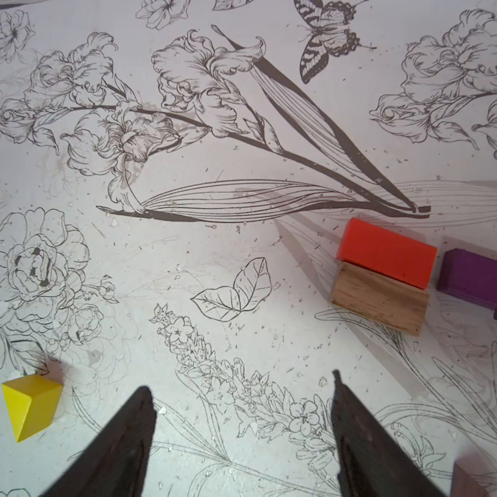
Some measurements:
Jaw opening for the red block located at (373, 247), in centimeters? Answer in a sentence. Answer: From the image, the width of the red block located at (373, 247) is estimated at 2.9 centimeters.
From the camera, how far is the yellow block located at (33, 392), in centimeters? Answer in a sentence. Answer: The image puts the yellow block located at (33, 392) at a depth of 20.5 centimeters.
